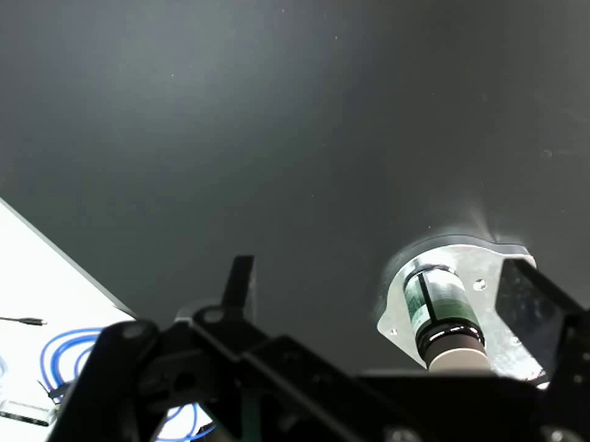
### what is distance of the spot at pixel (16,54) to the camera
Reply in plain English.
Judging by eye, the spot at pixel (16,54) is 16.5 inches from the camera.

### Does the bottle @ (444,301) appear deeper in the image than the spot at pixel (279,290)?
no

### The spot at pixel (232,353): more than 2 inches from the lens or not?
yes

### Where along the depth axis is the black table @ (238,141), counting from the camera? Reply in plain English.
Judging by eye, the black table @ (238,141) is 17.7 inches from the camera.

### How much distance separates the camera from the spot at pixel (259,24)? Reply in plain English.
Judging by eye, the spot at pixel (259,24) is 15.5 inches from the camera.

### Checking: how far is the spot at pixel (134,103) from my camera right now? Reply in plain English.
The spot at pixel (134,103) is at a depth of 17.2 inches.

